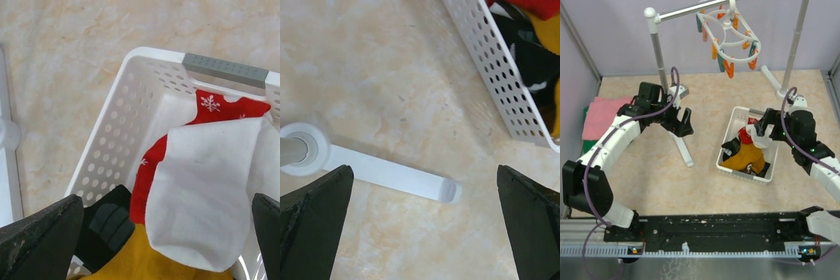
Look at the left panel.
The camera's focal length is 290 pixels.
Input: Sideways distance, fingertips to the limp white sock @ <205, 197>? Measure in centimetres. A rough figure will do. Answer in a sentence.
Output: The lateral move that lines the hand up with the limp white sock @ <205, 197> is 3 centimetres right.
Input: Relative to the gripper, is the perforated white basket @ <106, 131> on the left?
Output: yes
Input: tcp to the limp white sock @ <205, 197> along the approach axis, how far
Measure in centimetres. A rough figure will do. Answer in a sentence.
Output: For the fingertips to be even with the limp white sock @ <205, 197>, the arm must advance 5 centimetres.
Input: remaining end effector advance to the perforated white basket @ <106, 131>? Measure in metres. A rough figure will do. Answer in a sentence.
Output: The fingertips would draw even with the perforated white basket @ <106, 131> after a forward move of 0.13 metres.
